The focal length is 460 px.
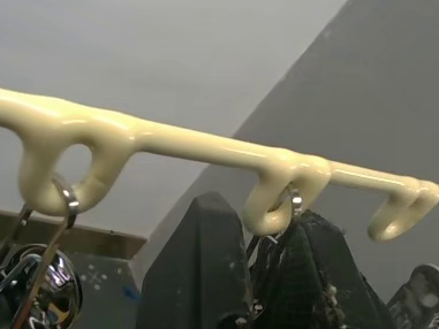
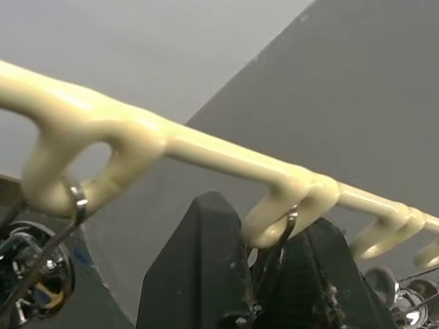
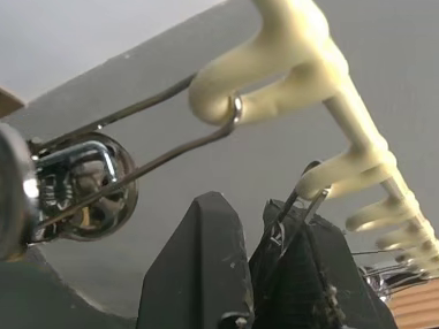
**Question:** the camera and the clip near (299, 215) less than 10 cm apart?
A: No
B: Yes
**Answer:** B

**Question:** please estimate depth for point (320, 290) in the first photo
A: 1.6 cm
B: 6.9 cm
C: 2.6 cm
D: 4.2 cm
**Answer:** B

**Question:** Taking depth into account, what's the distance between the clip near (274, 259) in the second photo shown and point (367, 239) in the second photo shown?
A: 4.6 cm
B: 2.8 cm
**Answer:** A

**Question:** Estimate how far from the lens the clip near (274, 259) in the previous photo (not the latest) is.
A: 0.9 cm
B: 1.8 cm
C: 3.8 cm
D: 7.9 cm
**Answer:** D

